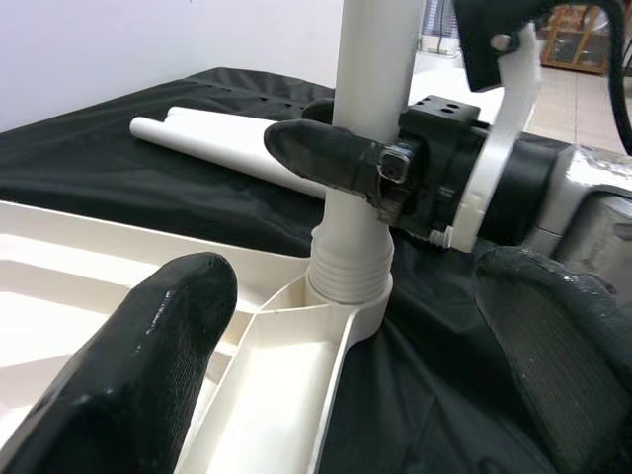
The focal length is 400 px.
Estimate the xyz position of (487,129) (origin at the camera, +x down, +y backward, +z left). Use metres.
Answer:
(-0.047, -0.176, -0.072)

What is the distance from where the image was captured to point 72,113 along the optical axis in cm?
56.6

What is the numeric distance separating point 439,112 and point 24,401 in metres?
0.242

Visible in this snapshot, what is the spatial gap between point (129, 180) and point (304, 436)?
307 mm

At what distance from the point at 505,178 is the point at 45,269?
272mm

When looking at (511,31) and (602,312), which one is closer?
(602,312)

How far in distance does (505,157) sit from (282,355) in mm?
152

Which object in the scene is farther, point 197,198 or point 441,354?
point 197,198

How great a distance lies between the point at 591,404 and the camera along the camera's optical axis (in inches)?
2.52

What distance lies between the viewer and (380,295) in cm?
24.1

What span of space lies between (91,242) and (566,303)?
31.2 cm

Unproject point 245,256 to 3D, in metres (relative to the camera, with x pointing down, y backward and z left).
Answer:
(0.013, -0.275, 0.052)

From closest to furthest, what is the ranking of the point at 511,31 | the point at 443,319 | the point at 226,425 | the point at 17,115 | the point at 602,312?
the point at 602,312 < the point at 511,31 < the point at 226,425 < the point at 443,319 < the point at 17,115

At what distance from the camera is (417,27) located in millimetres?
168

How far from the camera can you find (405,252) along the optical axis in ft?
1.037

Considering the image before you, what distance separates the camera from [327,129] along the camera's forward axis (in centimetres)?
18.2

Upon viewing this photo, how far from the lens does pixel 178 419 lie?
0.223ft

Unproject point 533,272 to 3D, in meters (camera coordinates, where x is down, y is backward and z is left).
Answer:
(0.007, -0.080, -0.042)

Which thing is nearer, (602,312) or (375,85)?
(602,312)

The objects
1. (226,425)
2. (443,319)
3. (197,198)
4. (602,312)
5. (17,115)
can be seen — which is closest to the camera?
(602,312)

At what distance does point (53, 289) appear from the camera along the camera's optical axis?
0.257 metres

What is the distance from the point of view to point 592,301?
0.221 ft
